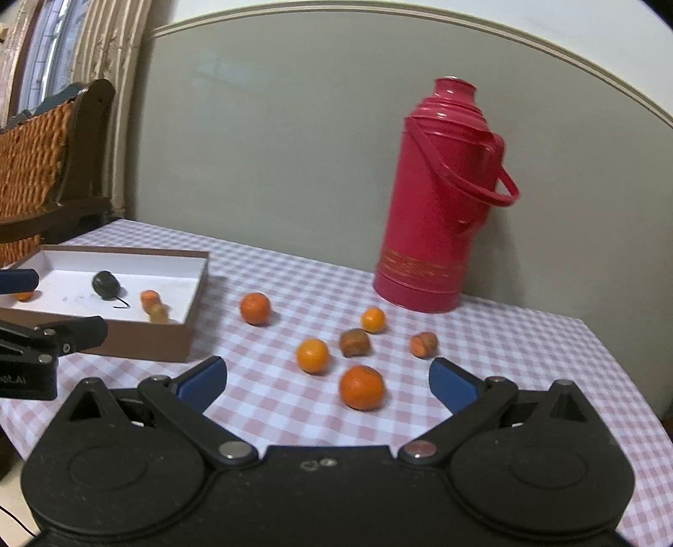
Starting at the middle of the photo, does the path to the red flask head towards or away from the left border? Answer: away from
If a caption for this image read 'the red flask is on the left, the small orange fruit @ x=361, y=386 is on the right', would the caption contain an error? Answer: yes
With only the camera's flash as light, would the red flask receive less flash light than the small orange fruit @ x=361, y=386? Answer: yes
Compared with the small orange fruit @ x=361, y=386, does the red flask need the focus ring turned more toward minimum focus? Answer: no
